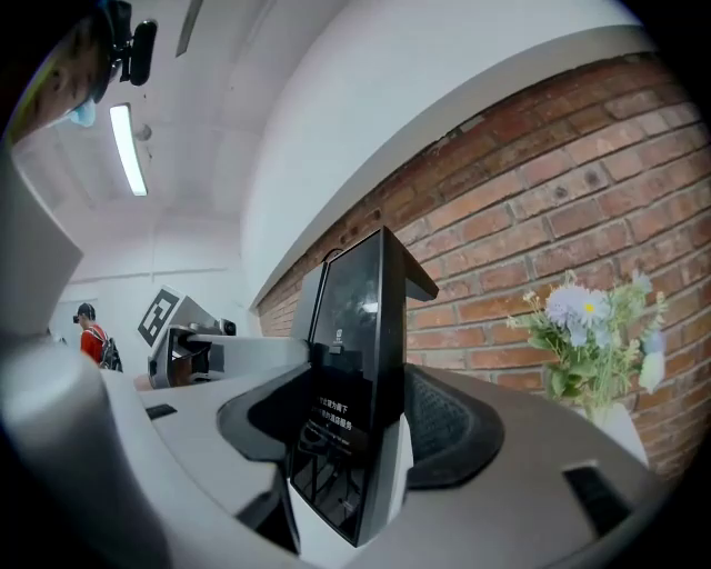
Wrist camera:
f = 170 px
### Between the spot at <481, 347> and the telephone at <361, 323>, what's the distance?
38.2 cm

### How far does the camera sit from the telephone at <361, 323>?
9.6 cm

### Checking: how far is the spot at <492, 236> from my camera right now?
29.6 cm

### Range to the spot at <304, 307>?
13.1 cm

